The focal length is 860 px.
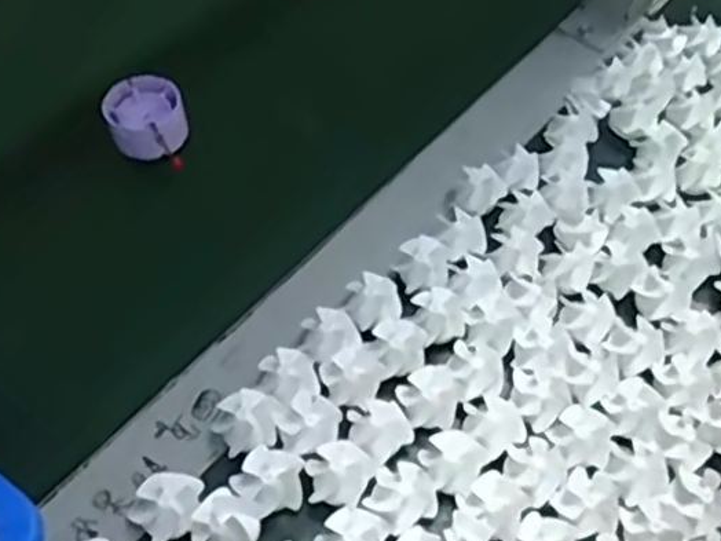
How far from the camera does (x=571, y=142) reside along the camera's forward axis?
53.6 cm

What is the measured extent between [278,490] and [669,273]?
0.249 m

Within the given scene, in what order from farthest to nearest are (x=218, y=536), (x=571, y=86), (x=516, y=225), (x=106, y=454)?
(x=571, y=86), (x=516, y=225), (x=106, y=454), (x=218, y=536)

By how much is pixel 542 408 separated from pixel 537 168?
0.165 metres

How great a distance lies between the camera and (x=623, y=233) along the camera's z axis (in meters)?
0.497

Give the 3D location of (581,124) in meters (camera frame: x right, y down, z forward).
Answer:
(0.141, -0.093, 0.544)

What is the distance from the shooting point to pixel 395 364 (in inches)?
17.75

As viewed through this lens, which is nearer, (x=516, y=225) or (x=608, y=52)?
(x=516, y=225)

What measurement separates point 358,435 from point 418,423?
0.033 m

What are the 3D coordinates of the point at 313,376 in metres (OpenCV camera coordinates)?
(-0.024, 0.055, 0.448)

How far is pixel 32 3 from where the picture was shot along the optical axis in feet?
2.730

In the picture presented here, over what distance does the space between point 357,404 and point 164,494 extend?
102 millimetres

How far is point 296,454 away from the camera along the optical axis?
0.425 meters

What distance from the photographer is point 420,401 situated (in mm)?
438

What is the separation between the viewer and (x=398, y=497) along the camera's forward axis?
0.406 meters

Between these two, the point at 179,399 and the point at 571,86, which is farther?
the point at 571,86

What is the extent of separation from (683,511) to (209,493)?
0.227 meters

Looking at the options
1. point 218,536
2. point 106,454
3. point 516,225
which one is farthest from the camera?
point 516,225

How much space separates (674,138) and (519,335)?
0.179m

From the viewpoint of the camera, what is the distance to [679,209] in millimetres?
506

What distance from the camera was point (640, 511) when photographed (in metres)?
0.402

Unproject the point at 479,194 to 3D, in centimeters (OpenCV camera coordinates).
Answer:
(7.1, -4.5, 51.2)

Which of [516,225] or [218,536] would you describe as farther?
[516,225]
